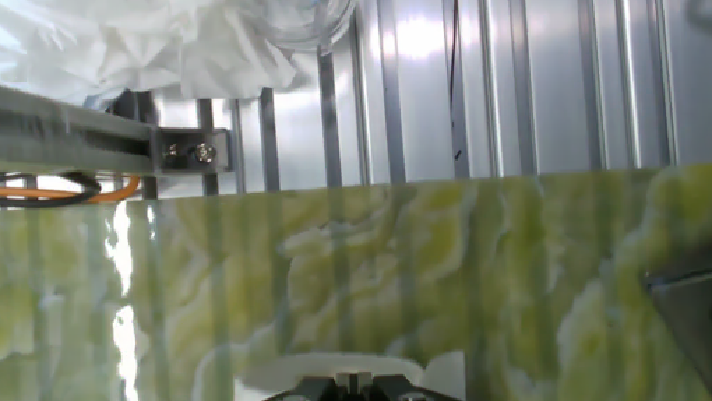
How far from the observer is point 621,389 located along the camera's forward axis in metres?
0.368

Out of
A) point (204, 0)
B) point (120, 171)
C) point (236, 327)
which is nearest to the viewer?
point (120, 171)

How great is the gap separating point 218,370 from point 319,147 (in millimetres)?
154

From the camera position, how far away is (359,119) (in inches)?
15.40

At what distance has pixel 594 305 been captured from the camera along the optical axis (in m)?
0.371

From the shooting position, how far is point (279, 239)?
1.292 ft

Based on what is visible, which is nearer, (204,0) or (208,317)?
(204,0)

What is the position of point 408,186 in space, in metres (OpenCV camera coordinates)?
(0.032, -0.009, 0.385)

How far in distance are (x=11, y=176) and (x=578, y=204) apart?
14.11 inches

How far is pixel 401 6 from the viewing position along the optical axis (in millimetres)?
390

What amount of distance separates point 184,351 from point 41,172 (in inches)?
6.42

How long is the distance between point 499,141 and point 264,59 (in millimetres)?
151

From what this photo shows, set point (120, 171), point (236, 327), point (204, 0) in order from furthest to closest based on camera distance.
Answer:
point (236, 327) > point (204, 0) > point (120, 171)

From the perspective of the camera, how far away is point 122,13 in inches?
14.84

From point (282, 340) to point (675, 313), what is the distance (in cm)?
23.3

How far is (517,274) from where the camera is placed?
0.376m

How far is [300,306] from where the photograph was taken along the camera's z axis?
39.1 centimetres

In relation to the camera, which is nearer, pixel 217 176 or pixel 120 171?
pixel 120 171

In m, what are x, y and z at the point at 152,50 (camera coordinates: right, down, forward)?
(-0.122, -0.090, 0.385)

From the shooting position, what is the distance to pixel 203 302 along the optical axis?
0.399 metres

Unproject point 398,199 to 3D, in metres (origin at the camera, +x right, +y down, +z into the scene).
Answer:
(0.026, -0.001, 0.386)

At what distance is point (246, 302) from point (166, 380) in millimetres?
72

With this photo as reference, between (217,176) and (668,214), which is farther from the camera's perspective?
(217,176)
